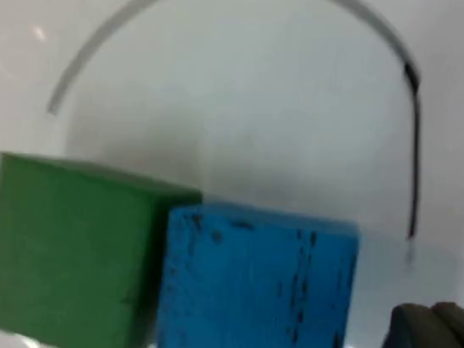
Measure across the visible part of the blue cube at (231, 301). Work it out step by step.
True size ≈ 5.1 cm
Opposite edges: (161, 293), (346, 315)
Size in the image = √((346 - 161)² + (315 - 293)²) = 186 px
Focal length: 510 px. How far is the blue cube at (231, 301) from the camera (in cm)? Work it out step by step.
Distance = focal length · true size / size in the image = 510 · 5.1 / 186 = 14.0 cm
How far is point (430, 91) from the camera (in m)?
0.174
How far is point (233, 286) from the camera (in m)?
0.141
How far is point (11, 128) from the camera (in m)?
0.213
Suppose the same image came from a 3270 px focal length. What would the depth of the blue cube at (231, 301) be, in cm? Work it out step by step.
Distance = focal length · true size / size in the image = 3270 · 5.1 / 186 = 89.7 cm
